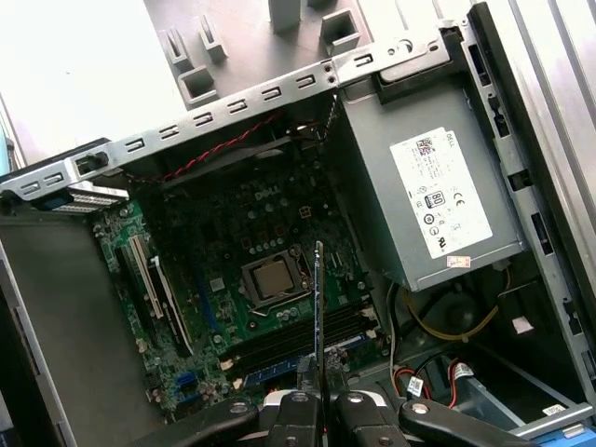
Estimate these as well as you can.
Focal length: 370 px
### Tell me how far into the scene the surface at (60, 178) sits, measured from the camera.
22.2 cm.

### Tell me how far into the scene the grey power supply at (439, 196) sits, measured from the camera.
23.7 cm.

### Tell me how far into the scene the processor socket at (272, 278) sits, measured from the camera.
37.2 cm.

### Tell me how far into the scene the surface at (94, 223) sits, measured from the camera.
37.8 cm.

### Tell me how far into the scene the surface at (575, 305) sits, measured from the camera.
22.6 cm.

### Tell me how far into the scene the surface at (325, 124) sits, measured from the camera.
31.5 cm.

